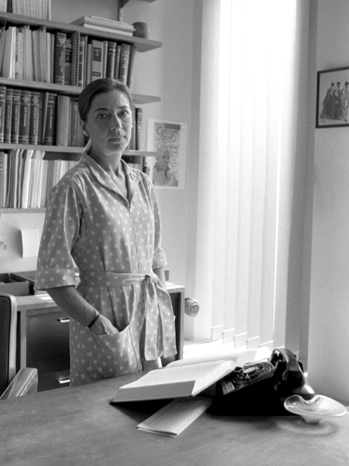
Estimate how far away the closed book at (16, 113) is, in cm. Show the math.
Opposite edges: (17, 89), (14, 143)
Physical span ~ 27.3 cm
Span in pixels = sqrt((17 - 14)**2 + (143 - 89)**2) = 54 px
Focal length ~ 600 px
Distance from the camera = focal length * physical span / span in pixels = 600 * 27.3 / 54 = 303.3 cm
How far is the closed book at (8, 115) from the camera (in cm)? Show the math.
Opposite edges: (9, 88), (7, 143)
Physical span ~ 27.2 cm
Span in pixels = sqrt((9 - 7)**2 + (143 - 88)**2) = 55 px
Distance from the camera = focal length * physical span / span in pixels = 600 * 27.2 / 55 = 296.7 cm
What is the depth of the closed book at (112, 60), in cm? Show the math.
Opposite edges: (112, 41), (110, 78)
Physical span ~ 20.1 cm
Span in pixels = sqrt((112 - 110)**2 + (78 - 41)**2) = 37 px
Distance from the camera = focal length * physical span / span in pixels = 600 * 20.1 / 37 = 325.9 cm
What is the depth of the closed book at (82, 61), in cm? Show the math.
Opposite edges: (82, 36), (81, 86)
Physical span ~ 26.7 cm
Span in pixels = sqrt((82 - 81)**2 + (86 - 36)**2) = 50 px
Distance from the camera = focal length * physical span / span in pixels = 600 * 26.7 / 50 = 320.4 cm
